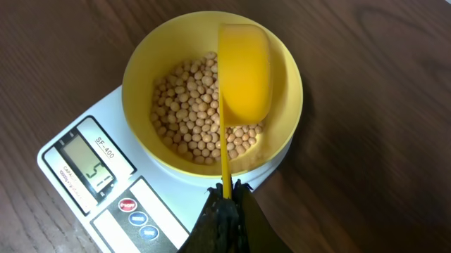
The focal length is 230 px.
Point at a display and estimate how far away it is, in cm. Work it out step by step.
Position in the image: (79, 152)
Endpoints: (79, 170), (96, 156)
Size in the image = √((96 - 79)² + (170 - 156)²) = 22 px
Real size ≈ 1.8 cm
Distance = focal length × real size / size in the image = 230 × 1.8 / 22 = 18.8 cm
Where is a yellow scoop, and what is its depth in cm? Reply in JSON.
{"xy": [243, 50], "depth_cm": 11.8}
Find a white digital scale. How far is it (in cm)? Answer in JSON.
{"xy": [135, 201], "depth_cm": 18.5}
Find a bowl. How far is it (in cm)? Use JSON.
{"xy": [180, 41], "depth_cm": 17.7}
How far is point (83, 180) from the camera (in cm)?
19.0
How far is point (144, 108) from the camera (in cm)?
16.8
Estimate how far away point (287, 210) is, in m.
0.211
